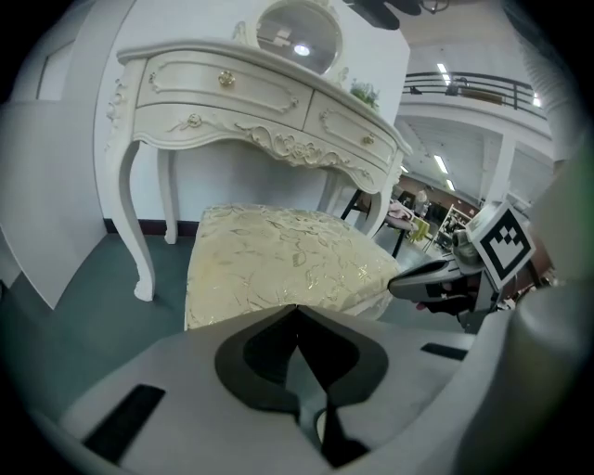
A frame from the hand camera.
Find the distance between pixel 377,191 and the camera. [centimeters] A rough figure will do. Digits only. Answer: 50
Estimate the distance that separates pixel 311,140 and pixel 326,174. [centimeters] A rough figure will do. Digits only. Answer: 60
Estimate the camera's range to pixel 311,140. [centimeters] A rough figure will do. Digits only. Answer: 33
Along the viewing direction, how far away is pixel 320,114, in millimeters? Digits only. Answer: 299
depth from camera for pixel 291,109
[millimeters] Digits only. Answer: 271
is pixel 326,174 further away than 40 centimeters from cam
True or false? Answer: true
